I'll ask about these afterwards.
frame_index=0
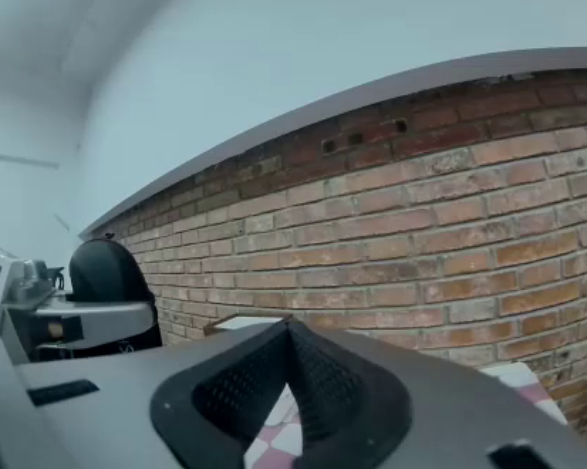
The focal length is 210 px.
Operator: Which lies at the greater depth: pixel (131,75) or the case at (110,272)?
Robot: pixel (131,75)
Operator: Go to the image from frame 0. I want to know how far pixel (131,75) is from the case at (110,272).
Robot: about 1476 mm
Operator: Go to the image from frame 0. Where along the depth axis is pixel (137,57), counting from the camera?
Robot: about 901 mm
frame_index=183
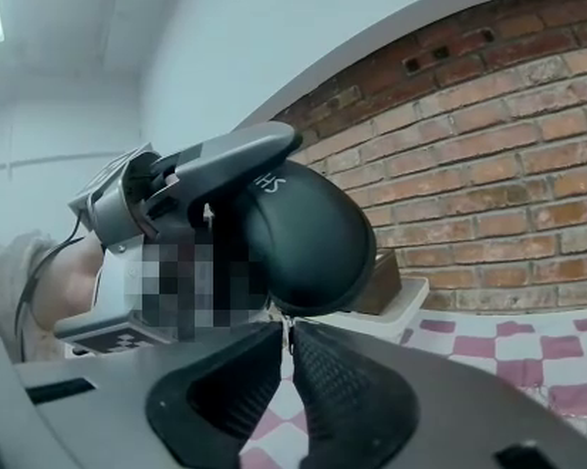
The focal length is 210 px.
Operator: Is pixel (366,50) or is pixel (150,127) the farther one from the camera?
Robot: pixel (150,127)
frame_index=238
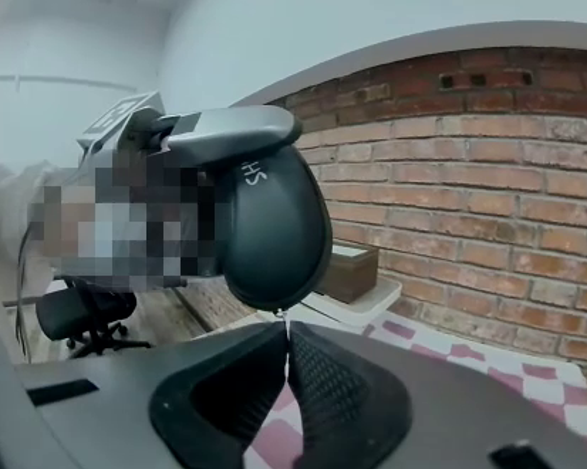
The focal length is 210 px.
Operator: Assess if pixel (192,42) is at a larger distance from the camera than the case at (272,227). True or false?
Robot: true
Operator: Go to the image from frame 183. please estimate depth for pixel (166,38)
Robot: about 1050 mm
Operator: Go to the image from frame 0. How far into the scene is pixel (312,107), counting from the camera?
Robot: about 442 mm
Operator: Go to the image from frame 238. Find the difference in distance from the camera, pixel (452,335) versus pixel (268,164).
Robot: about 322 mm
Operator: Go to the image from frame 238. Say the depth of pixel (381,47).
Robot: about 369 mm
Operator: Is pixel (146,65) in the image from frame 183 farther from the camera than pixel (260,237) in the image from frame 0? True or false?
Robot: true
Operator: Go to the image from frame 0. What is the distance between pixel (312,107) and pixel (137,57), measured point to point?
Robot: about 1363 mm
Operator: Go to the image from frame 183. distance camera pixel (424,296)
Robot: about 425 mm
